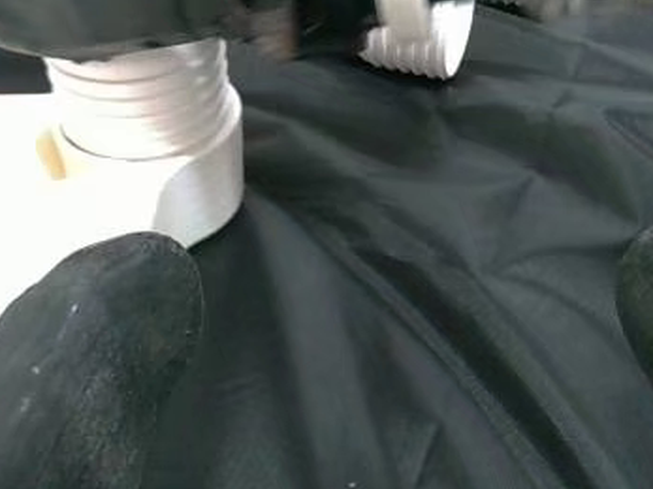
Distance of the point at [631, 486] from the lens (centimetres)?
Looks like 19.7 cm.
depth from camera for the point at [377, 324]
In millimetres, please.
Estimated at 236 mm.
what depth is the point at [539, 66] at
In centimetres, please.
The point at [539, 66] sits about 35.3 cm away.
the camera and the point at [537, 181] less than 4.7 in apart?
no
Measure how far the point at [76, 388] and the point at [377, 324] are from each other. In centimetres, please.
That's roughly 17.3 cm.
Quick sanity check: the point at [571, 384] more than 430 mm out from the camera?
no
